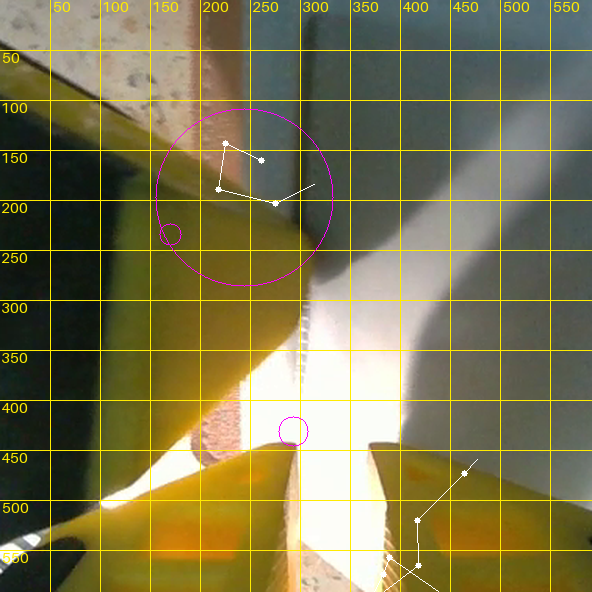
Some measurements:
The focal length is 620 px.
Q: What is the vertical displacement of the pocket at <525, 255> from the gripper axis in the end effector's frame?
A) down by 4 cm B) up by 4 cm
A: B) up by 4 cm
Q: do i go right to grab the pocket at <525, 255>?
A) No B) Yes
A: B) Yes
